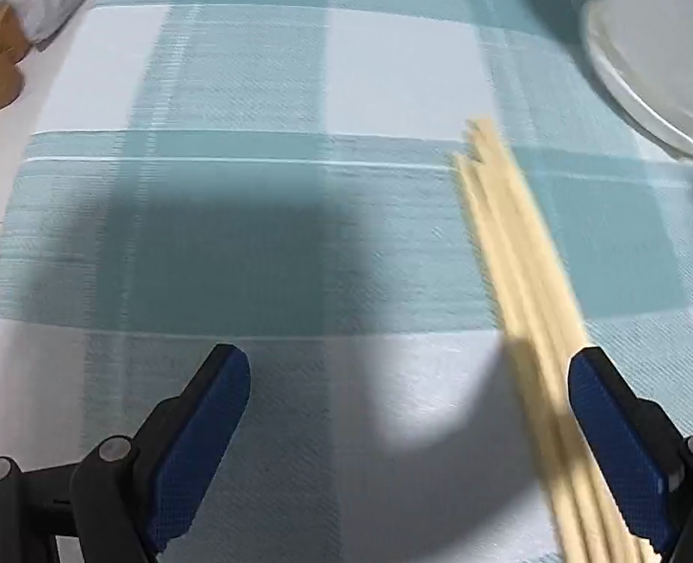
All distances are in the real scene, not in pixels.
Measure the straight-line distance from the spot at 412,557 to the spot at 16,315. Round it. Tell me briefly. Approximately 5 inches.
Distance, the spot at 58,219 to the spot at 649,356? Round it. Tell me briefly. Roughly 8 inches.
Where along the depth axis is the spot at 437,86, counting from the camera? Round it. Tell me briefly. Its depth is about 7 inches.
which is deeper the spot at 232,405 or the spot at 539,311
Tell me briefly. The spot at 539,311 is further.
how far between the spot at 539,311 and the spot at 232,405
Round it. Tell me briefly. They're about 4 inches apart.
